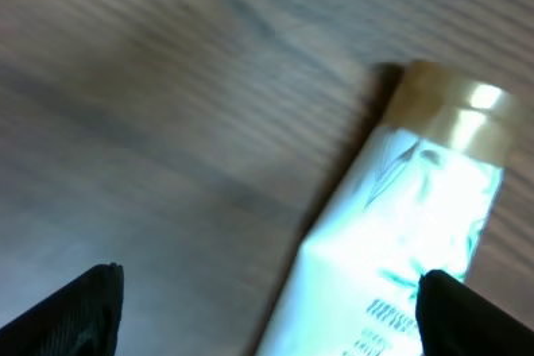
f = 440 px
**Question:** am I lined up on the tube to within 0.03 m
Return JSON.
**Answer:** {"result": false}

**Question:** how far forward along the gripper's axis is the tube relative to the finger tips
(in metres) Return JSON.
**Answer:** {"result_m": 0.07}

